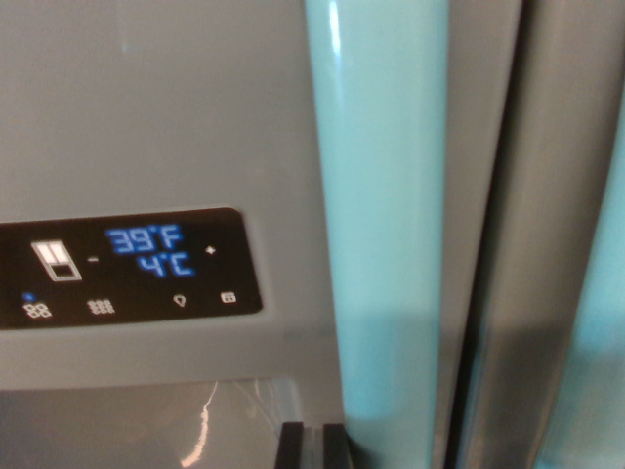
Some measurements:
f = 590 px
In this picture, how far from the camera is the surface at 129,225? 14.8 centimetres.
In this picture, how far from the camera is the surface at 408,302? 11.7 centimetres.
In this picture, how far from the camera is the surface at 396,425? 13.2 centimetres.
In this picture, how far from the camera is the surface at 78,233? 15.0 centimetres.
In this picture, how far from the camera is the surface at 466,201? 13.0 centimetres.
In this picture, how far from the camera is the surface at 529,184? 12.2 centimetres.
